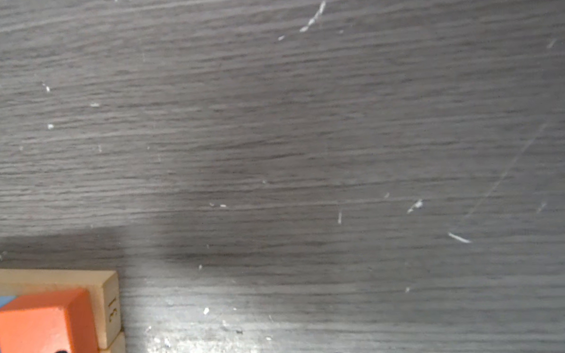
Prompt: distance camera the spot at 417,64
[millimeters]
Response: The spot at 417,64 sits about 124 mm away.

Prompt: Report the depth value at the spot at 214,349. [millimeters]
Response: The camera is 126 mm from the spot at 214,349.

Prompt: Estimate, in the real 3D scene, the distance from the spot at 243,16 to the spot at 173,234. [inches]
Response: Roughly 3.2 in.

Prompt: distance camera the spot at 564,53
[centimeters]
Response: Looks like 12.6 cm.

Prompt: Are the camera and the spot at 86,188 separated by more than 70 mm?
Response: yes

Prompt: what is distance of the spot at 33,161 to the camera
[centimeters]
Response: Roughly 11.5 cm.

